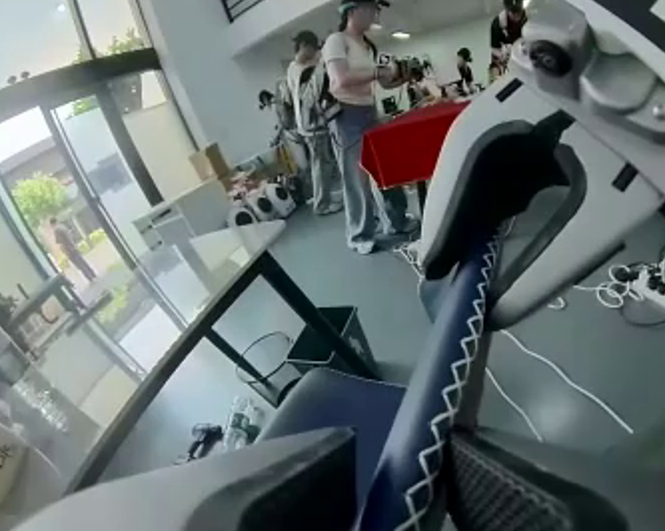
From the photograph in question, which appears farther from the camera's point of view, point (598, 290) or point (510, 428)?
point (598, 290)

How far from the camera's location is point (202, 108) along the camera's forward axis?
4039 millimetres

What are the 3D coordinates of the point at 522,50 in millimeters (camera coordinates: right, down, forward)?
(77, -96, 98)

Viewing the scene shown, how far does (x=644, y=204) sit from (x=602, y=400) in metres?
1.016

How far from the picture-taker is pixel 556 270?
102 mm

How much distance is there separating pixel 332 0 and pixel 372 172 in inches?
143.95

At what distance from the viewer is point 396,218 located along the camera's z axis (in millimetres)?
2070

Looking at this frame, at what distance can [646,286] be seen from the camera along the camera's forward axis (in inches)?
31.84

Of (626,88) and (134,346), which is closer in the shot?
(626,88)

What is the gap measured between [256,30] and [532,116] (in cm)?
552.3

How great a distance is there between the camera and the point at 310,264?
2.283m

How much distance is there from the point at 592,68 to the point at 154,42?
5.390 m

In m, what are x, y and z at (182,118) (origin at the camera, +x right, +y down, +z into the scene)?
(-2.256, -2.127, 4.141)

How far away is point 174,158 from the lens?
4.060 meters

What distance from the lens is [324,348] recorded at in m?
1.097

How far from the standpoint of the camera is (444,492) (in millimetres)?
85

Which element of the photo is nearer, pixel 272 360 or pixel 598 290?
pixel 598 290
